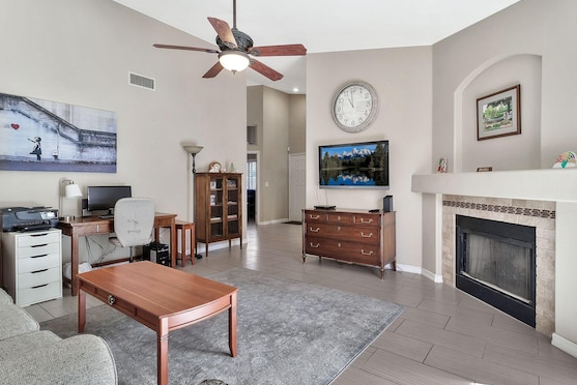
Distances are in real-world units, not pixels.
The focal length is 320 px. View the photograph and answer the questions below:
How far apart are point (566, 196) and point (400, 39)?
284 centimetres

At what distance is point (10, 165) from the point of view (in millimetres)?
3440

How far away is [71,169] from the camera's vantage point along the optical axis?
392cm

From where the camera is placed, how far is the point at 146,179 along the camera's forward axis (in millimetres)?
4710

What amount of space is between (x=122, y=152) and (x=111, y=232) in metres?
1.17

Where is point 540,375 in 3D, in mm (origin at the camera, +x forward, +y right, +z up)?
(2038, 1613, -1170)

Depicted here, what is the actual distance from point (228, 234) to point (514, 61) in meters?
4.67

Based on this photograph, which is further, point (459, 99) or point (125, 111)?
point (125, 111)

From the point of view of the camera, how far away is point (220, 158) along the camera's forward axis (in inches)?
228

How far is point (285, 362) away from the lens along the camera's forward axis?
7.10 ft

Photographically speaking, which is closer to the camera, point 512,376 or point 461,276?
point 512,376

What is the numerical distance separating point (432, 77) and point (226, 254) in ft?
13.3

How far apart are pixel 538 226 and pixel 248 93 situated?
303 inches

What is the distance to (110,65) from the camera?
4.25m

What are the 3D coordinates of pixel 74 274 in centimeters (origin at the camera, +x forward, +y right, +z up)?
(348, -230, -88)

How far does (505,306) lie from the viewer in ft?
9.76

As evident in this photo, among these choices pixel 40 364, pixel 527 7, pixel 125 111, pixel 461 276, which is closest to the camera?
pixel 40 364

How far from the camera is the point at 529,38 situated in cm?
283

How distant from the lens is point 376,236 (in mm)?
4088

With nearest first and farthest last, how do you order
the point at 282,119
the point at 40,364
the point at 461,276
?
the point at 40,364
the point at 461,276
the point at 282,119

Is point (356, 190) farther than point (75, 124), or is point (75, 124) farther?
point (356, 190)

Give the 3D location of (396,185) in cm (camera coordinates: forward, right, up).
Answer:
(440, 148, 9)

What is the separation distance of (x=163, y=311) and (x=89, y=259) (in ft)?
9.52
